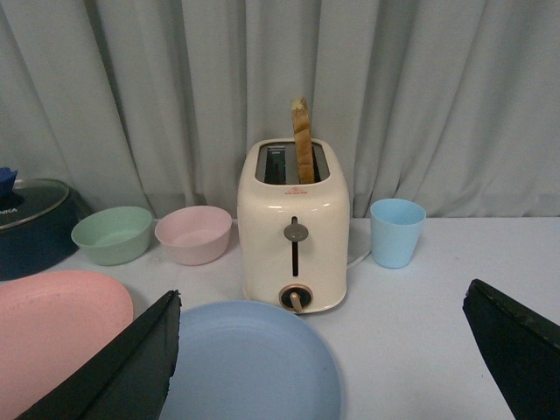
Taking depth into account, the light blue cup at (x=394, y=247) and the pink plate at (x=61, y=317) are 44.4 cm apart.
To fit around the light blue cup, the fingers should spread 6.5 cm.
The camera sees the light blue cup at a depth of 48.6 cm.
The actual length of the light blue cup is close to 10.2 cm.
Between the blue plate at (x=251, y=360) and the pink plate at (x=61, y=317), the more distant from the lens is the pink plate.
